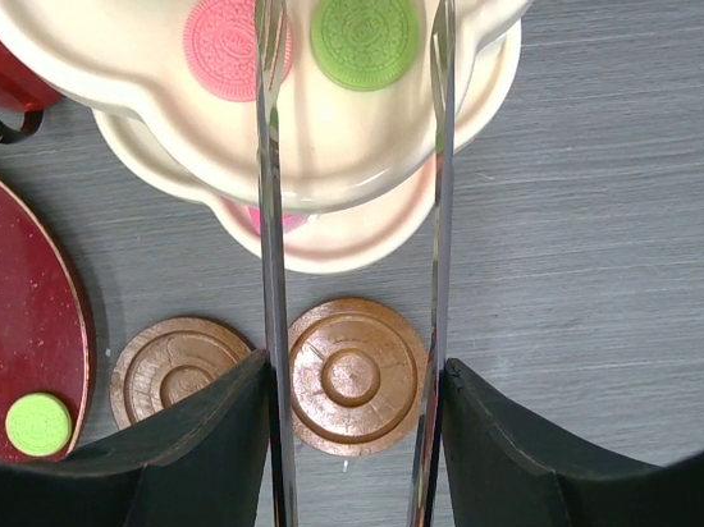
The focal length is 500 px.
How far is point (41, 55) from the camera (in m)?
0.192
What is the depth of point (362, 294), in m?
0.347
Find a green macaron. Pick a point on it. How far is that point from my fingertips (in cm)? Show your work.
Where the fingertips would meet: at (354, 367), depth: about 14.9 cm
Green macaron: at (364, 39), depth: about 20.1 cm
Ahead = object depth - fingertip depth = 20.1 - 14.9 = 5.2 cm
Right of the fingertips: about 0.3 cm
Down from the fingertips: about -12.6 cm
Distance = sqrt(ahead^2 + right^2 + down^2) = sqrt(5.2^2 + 0.3^2 + (-12.6)^2) = 13.6 cm
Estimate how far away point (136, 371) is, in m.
0.342
